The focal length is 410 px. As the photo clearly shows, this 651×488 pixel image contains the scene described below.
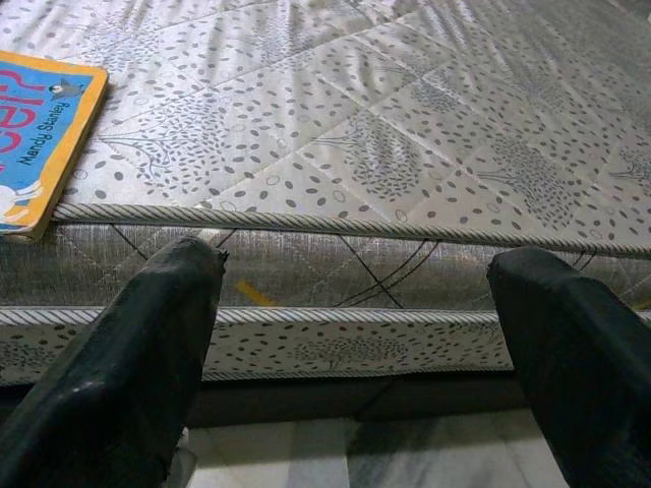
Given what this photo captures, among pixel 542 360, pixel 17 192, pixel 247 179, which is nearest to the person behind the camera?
pixel 542 360

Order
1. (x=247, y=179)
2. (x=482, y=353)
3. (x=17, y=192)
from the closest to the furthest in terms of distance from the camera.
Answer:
(x=17, y=192) → (x=247, y=179) → (x=482, y=353)

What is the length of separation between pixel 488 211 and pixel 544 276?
0.26 metres

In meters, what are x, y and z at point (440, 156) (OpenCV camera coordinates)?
(0.098, -0.071, 0.352)

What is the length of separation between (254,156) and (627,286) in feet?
1.05

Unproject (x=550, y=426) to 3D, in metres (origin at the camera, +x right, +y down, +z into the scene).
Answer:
(0.041, 0.034, 0.077)

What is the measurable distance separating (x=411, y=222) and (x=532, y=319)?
0.22 metres

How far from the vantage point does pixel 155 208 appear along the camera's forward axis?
25.2 centimetres

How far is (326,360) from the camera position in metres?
0.37

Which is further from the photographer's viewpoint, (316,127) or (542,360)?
(316,127)

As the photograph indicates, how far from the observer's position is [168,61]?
0.35 metres

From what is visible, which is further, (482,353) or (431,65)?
(431,65)

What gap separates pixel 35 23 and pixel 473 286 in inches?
16.07

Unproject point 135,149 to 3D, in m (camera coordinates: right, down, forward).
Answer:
(-0.128, -0.061, 0.281)

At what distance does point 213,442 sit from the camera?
0.55 m

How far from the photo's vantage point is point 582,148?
0.41m

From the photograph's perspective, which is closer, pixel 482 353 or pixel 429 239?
pixel 429 239

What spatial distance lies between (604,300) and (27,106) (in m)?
0.33

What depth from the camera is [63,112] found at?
278mm

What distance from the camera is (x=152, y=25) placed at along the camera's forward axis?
1.236 feet

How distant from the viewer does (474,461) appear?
2.025ft

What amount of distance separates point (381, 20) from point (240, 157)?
0.31 meters

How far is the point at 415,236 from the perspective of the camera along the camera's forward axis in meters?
0.29
